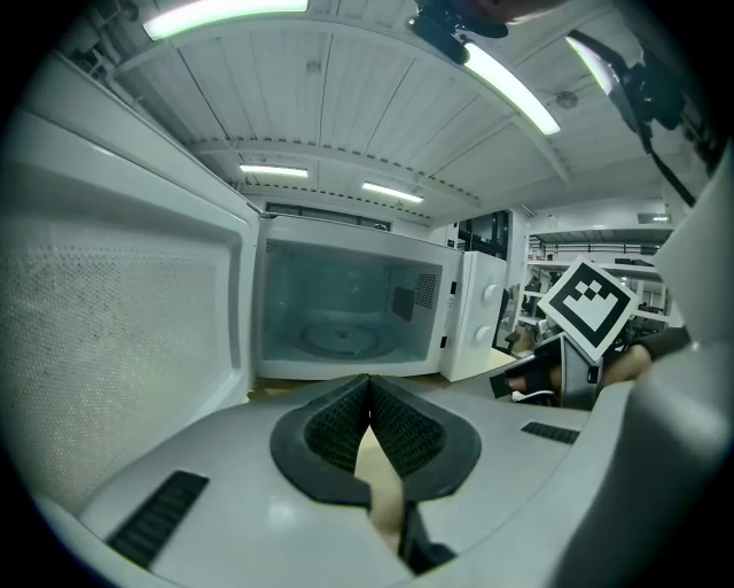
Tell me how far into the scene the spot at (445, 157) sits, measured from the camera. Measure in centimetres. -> 215.9 cm
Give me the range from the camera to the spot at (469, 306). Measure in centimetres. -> 28.0 cm
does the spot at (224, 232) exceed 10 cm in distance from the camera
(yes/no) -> yes
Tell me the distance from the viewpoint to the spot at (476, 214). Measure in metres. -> 3.581 m
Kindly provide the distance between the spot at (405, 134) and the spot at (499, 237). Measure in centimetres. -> 394.2 cm
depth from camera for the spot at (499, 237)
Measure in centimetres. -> 409.8 cm
